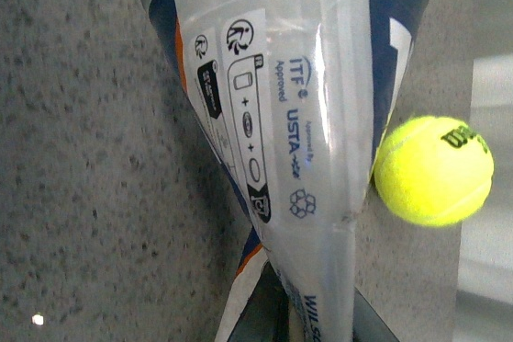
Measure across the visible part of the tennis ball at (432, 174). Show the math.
Real size ≈ 6.2 cm
Endpoints: (429, 225), (437, 117)
Apparent size = √((437 − 429)² + (225 − 117)²) = 108 px
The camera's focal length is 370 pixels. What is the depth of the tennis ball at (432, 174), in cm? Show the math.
Depth = focal length × real size / apparent size = 370 × 6.2 / 108 = 21.2 cm
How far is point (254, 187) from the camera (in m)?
0.068
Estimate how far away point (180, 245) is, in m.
0.145
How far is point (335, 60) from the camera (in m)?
0.063
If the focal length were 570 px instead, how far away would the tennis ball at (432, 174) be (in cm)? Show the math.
Depth = focal length × real size / apparent size = 570 × 6.2 / 108 = 32.7 cm
